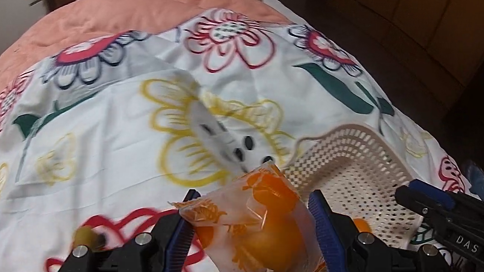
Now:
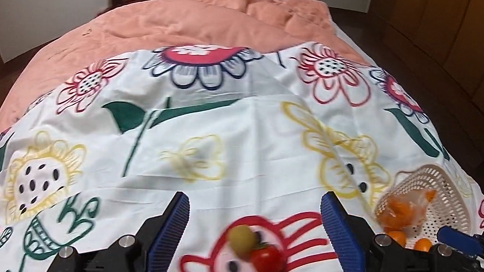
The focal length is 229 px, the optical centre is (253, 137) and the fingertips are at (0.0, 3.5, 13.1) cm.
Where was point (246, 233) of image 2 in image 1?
[85, 235]
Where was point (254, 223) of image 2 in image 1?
[99, 223]
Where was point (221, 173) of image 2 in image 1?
[72, 172]
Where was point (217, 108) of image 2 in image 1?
[82, 102]
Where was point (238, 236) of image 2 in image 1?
[79, 239]
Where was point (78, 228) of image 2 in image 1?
out of view
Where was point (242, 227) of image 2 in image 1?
[84, 229]
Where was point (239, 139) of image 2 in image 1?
[90, 132]
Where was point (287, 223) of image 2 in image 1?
[126, 222]
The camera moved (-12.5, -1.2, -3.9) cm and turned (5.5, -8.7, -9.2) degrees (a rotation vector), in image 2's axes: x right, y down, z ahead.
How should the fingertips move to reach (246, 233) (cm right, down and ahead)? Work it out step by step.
Match in image 1: (85, 235)
Lens distortion: too large to triangulate
Depth by eye ~ 19.2 cm
Right of the camera ~ -0.6 cm
Down from the camera ~ 8.5 cm
Offset = (right, down, depth) - fingertips = (-0.6, 8.5, 19.2) - (0.0, 3.5, 13.1) = (-0.6, 5.0, 6.1) cm
Would closing now pinch that exact spot? no
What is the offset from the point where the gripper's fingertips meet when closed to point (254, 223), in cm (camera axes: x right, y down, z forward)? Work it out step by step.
Match in image 1: (99, 223)
Lens distortion: too large to triangulate
Depth by eye ~ 21.0 cm
Right of the camera ~ 0.2 cm
Down from the camera ~ 8.2 cm
Offset = (right, down, depth) - fingertips = (0.2, 8.2, 21.0) - (0.0, 3.5, 13.1) = (0.2, 4.7, 7.9) cm
Would closing now pinch that exact spot? no
